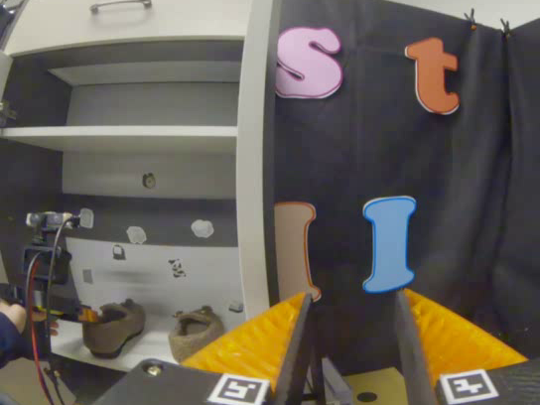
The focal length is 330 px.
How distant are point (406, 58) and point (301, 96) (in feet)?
1.080

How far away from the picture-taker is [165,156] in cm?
69.0

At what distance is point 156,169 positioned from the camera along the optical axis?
0.690m

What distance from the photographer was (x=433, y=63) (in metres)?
0.710

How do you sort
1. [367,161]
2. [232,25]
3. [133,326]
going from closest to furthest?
[232,25] → [133,326] → [367,161]

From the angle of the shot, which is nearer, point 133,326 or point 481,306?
point 133,326

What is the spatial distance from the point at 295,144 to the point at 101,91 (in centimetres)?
49.9

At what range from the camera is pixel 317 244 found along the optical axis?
29.66 inches

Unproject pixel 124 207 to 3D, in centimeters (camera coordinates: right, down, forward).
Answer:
(-34.0, 2.4, 68.9)

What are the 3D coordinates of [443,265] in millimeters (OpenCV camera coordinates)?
(457, 211, 763)

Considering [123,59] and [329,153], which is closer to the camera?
[123,59]

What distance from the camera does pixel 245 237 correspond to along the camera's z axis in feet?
0.577

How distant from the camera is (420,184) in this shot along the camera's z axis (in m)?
0.742

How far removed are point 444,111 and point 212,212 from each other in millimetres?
651

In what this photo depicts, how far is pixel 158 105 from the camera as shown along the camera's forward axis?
0.663 metres

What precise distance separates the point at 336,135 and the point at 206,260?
445 millimetres

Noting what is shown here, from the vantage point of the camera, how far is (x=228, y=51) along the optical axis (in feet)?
1.433

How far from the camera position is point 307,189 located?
2.414 feet

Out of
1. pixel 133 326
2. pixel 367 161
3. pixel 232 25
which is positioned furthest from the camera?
pixel 367 161

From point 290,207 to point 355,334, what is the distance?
1.456ft

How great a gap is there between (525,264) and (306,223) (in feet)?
2.040

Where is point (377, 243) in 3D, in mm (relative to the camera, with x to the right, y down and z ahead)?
(263, 122, 757)

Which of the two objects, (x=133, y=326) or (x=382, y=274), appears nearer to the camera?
(x=133, y=326)
